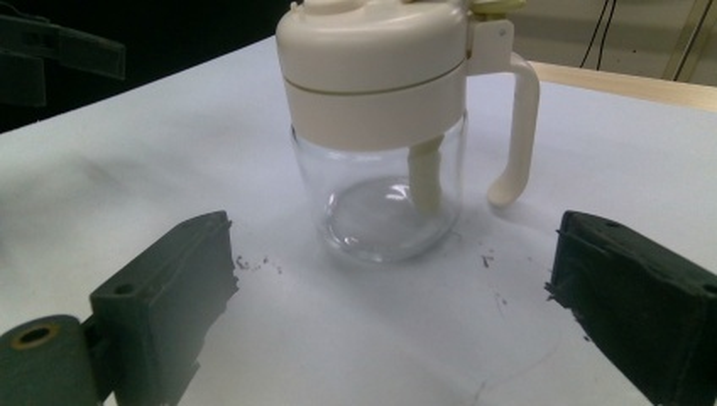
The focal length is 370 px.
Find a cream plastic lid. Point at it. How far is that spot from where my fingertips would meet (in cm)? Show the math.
Where the fingertips would meet: pixel (386, 231), depth ≈ 11.2 cm
Cream plastic lid: pixel (359, 46), depth ≈ 12.3 cm
Forward = object depth − fingertip depth = 12.3 − 11.2 = 1.1 cm
Right of the fingertips ≈ -0.8 cm
Down from the fingertips ≈ -6.1 cm
Straight-line distance = √(forward² + right² + down²) = √(1.1² + (-0.8)² + (-6.1)²) = 6.2 cm
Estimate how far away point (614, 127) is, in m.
0.262
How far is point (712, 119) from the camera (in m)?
0.256
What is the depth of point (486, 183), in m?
0.229
